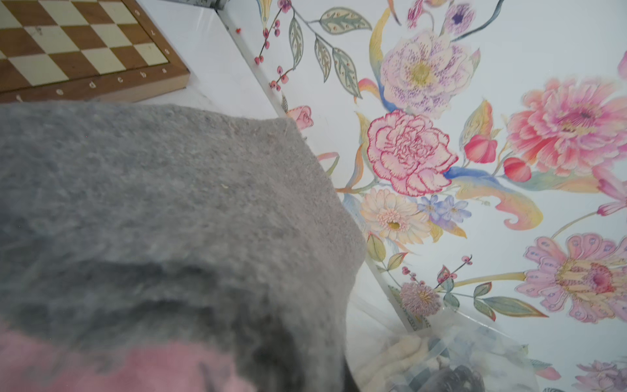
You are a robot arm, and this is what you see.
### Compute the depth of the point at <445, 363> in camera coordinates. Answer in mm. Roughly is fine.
74

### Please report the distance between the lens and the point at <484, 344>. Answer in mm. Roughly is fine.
430

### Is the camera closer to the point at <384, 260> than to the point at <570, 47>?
no

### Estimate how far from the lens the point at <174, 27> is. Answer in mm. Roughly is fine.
335

